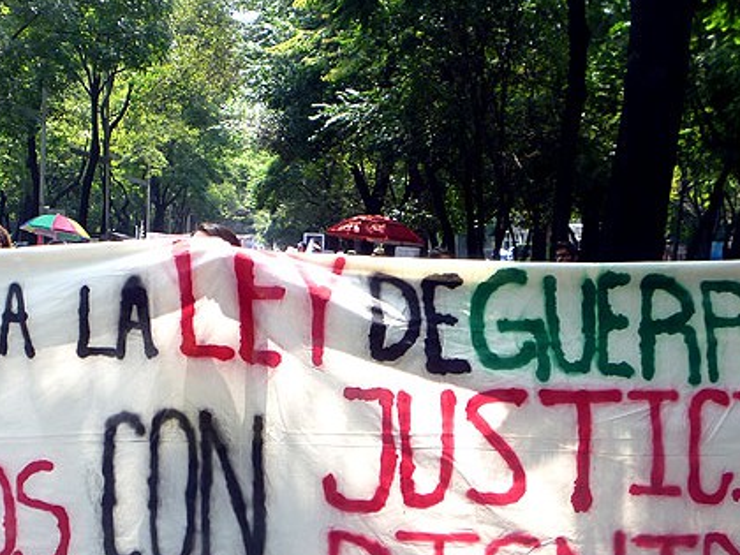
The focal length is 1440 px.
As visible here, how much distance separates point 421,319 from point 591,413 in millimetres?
686

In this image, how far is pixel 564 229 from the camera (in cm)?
1992

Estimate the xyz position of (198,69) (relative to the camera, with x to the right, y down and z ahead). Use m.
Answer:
(-5.27, -6.37, 44.05)

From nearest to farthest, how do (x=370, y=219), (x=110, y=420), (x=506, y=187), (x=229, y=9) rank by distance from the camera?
(x=110, y=420) → (x=506, y=187) → (x=370, y=219) → (x=229, y=9)

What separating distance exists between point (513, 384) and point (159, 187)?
68919 millimetres

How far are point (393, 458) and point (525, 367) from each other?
1.90 ft

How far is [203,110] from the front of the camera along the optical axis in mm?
48799

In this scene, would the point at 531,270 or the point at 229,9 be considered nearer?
the point at 531,270

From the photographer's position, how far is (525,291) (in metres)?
5.23

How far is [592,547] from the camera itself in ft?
16.7

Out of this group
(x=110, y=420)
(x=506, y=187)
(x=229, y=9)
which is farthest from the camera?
(x=229, y=9)

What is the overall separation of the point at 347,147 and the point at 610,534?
87.2 ft

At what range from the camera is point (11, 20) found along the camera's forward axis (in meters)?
27.5

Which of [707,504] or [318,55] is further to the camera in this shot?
[318,55]

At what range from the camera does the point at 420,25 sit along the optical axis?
22.6 metres

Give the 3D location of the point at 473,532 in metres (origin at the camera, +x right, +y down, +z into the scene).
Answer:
(0.36, 0.90, 5.05)

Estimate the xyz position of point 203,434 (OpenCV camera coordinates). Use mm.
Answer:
(-588, 554, 5037)

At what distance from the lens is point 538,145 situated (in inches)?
1043

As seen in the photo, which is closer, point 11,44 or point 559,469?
point 559,469

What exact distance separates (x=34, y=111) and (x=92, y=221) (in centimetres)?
4046

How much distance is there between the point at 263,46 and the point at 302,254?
28721 millimetres

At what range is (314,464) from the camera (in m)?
5.04

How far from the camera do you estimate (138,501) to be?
5.00m
